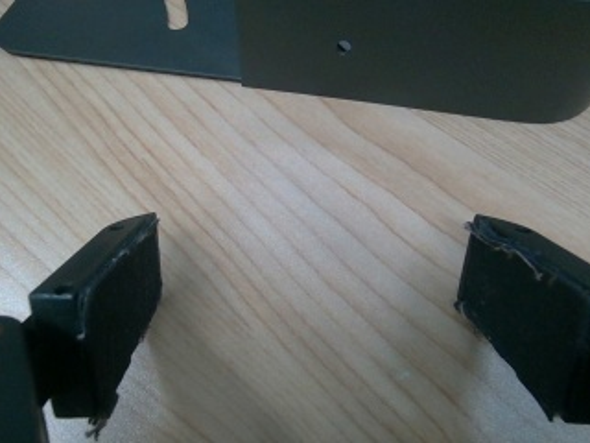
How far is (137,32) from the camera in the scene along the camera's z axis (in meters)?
0.149

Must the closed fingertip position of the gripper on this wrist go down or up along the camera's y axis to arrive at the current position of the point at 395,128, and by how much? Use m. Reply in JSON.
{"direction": "up", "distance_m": 0.037}

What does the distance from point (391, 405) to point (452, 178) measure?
2.66 inches

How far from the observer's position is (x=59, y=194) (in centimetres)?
11.6

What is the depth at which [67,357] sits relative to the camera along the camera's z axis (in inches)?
2.39

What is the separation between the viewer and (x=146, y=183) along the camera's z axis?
119mm

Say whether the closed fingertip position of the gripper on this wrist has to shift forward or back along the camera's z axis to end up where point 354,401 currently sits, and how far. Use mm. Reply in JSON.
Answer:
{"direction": "back", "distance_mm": 20}

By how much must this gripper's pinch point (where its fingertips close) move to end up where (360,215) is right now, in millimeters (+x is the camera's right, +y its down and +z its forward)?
(17, -8, 3)

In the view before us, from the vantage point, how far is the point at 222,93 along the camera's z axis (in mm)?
137

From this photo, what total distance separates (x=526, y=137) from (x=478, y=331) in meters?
0.068

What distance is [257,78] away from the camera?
0.444ft

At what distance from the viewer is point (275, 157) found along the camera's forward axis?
125 millimetres

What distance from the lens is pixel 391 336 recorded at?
100 mm

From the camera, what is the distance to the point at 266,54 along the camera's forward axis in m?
0.127

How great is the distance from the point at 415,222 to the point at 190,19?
11.5 centimetres

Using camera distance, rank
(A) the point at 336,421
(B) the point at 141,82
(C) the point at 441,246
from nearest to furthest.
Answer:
(A) the point at 336,421 < (C) the point at 441,246 < (B) the point at 141,82

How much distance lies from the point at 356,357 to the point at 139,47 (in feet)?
0.428

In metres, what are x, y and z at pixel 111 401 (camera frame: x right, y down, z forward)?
(-0.032, 0.031, 0.067)

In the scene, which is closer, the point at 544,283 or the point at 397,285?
the point at 544,283

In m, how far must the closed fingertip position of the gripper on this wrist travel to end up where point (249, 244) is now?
0.015

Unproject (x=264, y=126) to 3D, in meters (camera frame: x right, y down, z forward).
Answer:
(-0.010, -0.031, 0.131)

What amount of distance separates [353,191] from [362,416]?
0.060m

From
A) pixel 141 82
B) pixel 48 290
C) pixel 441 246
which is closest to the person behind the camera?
pixel 48 290

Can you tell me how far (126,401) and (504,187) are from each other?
4.64 inches

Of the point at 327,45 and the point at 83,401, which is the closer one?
the point at 83,401

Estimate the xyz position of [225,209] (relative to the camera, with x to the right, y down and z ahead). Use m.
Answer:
(-0.020, -0.004, 0.115)

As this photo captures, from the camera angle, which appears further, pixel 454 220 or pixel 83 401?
pixel 454 220
